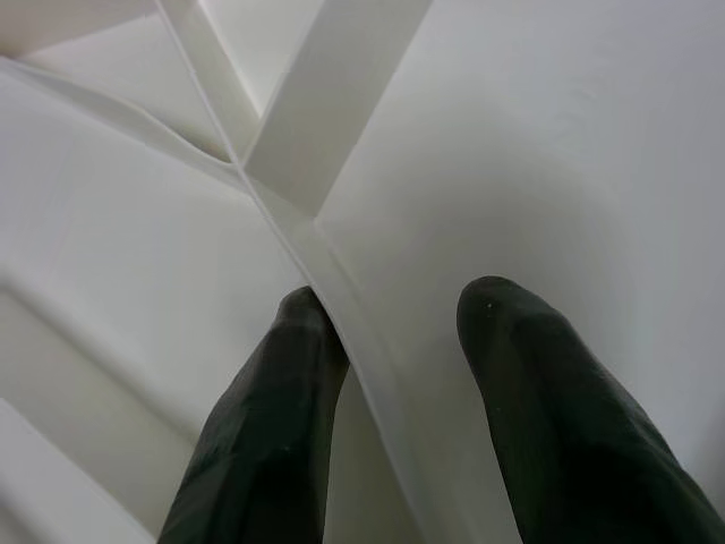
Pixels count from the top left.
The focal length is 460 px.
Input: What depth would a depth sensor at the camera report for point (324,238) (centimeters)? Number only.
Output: 12.3
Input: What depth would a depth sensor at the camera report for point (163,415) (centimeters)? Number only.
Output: 12.3
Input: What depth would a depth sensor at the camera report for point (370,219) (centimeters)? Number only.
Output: 12.1
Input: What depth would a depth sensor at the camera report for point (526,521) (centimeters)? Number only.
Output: 6.8
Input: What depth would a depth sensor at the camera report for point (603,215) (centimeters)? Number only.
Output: 10.8
